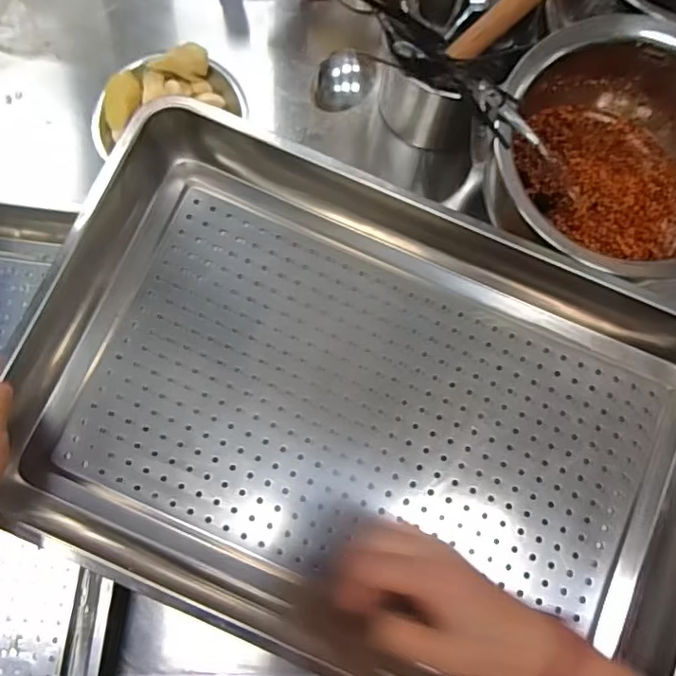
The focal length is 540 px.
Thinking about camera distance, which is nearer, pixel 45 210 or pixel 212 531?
pixel 212 531

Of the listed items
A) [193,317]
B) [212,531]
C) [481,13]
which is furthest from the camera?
[481,13]

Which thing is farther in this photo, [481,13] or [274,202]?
[481,13]

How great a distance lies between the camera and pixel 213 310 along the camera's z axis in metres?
0.504

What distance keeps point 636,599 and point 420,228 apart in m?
0.376

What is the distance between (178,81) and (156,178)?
17.5cm

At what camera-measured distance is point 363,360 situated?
50.1cm

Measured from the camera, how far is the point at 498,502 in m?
0.473

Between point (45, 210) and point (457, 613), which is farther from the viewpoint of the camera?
point (45, 210)

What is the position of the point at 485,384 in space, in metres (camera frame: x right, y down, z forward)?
(0.134, 0.046, 0.502)

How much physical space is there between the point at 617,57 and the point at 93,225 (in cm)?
54.4

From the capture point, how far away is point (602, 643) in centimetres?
43.8

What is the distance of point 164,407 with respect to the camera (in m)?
0.479

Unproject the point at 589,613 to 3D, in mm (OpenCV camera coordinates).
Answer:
(215, 238, 451)

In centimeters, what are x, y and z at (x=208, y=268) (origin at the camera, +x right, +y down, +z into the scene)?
(-12.3, -6.2, 51.6)

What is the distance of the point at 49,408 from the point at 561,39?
57.5 centimetres

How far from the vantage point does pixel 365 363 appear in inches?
19.70

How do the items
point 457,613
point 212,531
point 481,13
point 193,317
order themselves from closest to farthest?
point 457,613 < point 212,531 < point 193,317 < point 481,13

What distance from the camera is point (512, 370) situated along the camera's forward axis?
50.7 cm

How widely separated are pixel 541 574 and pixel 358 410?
0.212 meters

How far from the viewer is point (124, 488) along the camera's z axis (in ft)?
1.489

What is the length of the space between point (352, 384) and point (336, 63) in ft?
0.963

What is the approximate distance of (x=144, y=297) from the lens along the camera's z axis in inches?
19.76
